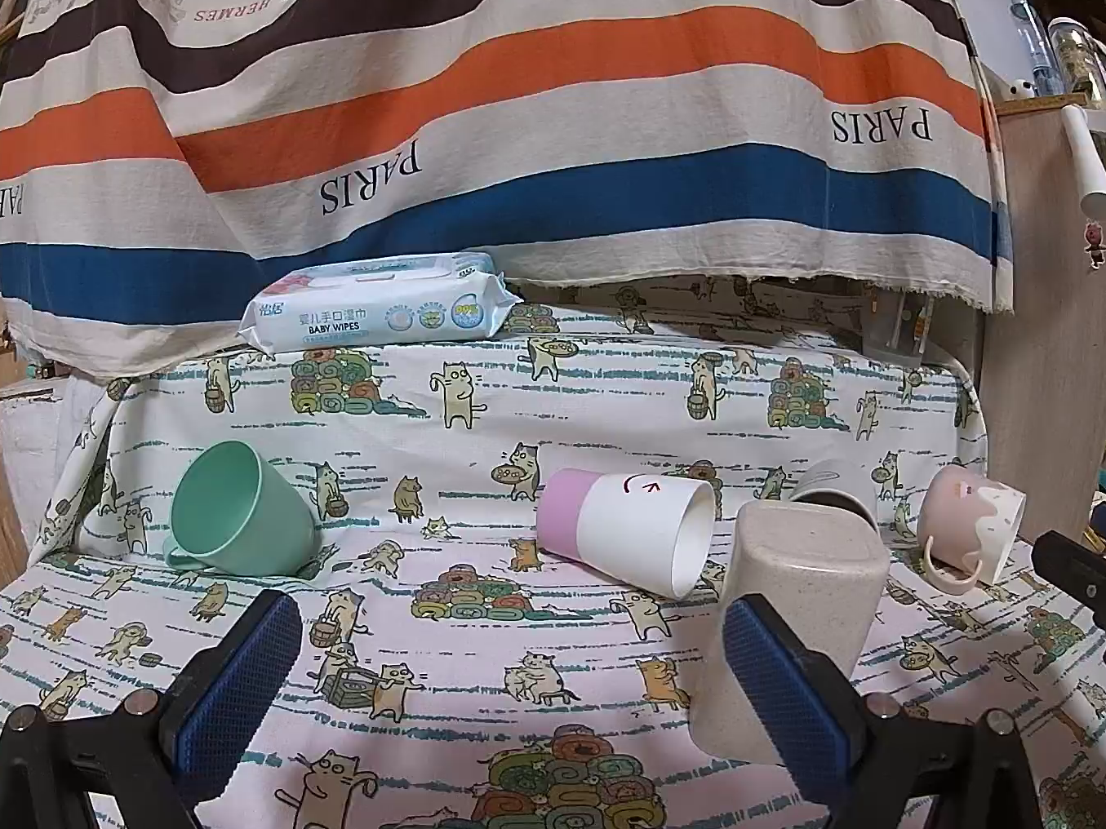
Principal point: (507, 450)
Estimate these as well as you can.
Query: xyz of the pink-and-white cup relative to the camera, in inches, axes x right, y down, z forward.
Result: (2.9, 1.9, 11.7)
